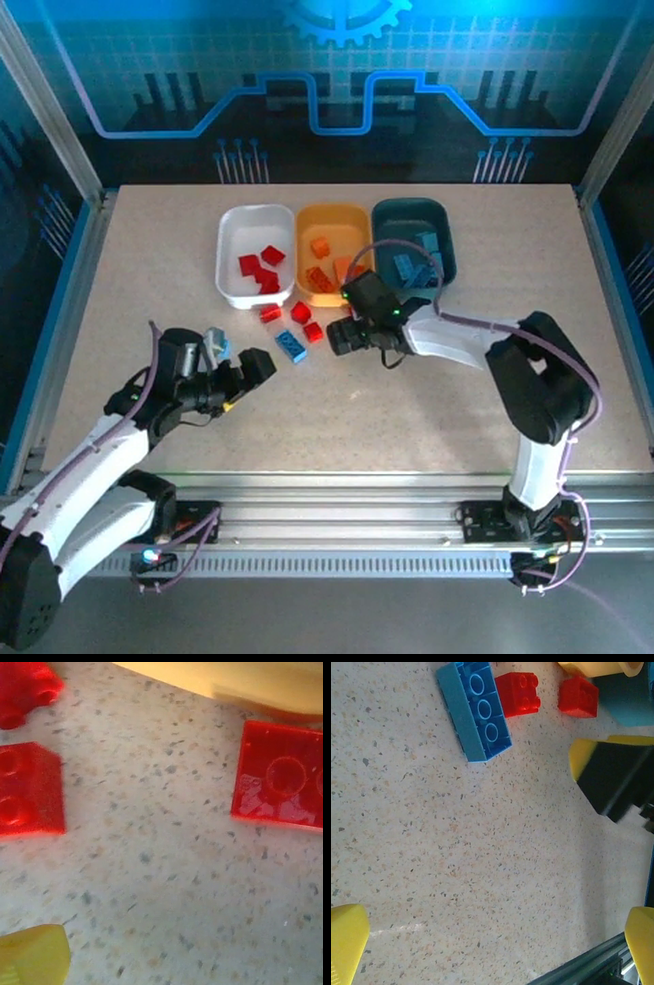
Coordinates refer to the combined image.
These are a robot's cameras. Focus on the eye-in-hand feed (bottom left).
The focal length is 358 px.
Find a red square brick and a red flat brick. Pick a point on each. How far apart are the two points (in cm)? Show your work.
Red square brick: pixel (5, 790), depth ≈ 11.6 cm
Red flat brick: pixel (312, 790), depth ≈ 11.2 cm
Offset in the image plane ≈ 10.0 cm
Depth offset = 11.6 − 11.2 = 0.4 cm
Straight-line distance = √(offset in the image plane² + depth offset²) = √(10.0² + 0.4²) = 10.0 cm
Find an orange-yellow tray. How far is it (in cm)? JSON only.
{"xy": [242, 666], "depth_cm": 8.5}
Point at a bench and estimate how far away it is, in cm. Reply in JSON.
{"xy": [197, 889], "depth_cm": 13.2}
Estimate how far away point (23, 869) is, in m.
0.136
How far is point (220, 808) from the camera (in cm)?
13.5
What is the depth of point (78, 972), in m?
0.130
